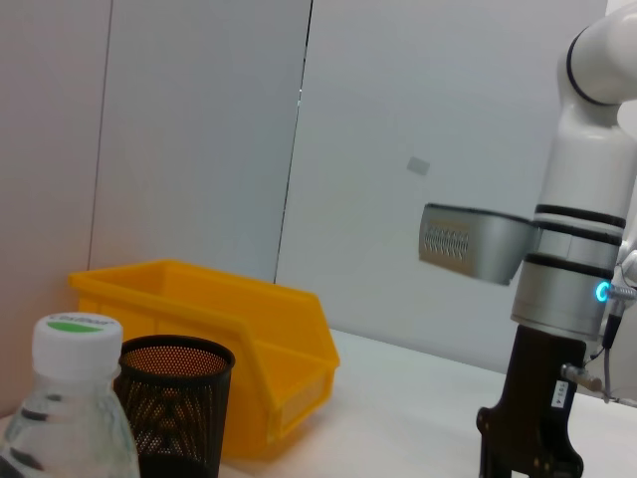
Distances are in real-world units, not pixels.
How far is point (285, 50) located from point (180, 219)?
0.32 meters

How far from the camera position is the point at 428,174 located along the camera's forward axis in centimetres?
86.4

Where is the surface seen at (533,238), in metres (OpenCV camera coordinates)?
(0.158, -0.002, 0.433)

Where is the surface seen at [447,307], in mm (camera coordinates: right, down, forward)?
(193, 94, 868)

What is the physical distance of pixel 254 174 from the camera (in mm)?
847

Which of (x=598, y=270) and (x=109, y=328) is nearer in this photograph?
(x=109, y=328)

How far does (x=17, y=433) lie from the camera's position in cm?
22.1

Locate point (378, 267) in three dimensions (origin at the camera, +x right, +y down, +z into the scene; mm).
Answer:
(99, 39, 900)

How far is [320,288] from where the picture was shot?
935 mm

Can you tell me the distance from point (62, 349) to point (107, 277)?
36.8 cm

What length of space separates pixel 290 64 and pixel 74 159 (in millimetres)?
435

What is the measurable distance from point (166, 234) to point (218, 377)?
314 millimetres

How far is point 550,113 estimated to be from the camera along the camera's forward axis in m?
0.80

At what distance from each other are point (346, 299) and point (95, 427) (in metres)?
0.71

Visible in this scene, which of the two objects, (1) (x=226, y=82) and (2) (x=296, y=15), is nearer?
(1) (x=226, y=82)

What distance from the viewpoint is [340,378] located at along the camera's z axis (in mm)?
720

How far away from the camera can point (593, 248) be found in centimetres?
41.7

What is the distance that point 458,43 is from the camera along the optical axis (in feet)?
2.74

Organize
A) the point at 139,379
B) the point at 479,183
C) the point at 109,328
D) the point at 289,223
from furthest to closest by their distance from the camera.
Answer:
the point at 289,223 > the point at 479,183 > the point at 139,379 > the point at 109,328

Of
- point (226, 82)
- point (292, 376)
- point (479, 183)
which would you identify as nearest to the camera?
point (292, 376)

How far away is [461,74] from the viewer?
83.7 cm

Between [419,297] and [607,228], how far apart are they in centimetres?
47.4

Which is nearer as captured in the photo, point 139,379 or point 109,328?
point 109,328
